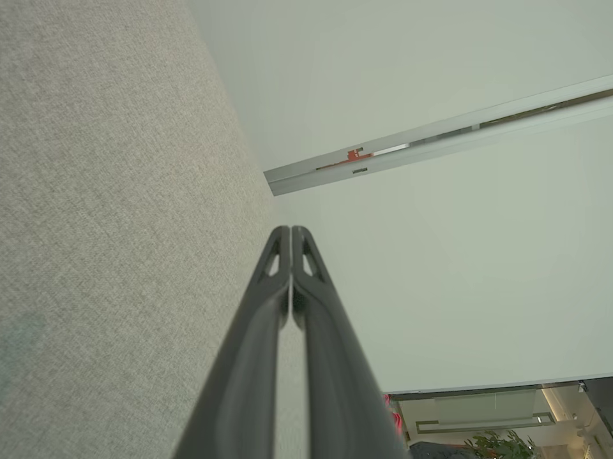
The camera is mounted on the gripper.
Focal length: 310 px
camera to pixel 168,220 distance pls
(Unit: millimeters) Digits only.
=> 213
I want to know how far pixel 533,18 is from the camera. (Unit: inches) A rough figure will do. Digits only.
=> 22
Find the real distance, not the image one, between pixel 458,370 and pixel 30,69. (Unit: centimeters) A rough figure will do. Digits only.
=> 135
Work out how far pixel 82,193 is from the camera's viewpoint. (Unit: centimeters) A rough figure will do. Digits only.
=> 15
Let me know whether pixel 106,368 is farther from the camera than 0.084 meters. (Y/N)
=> Y.
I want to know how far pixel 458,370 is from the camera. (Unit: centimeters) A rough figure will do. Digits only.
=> 115
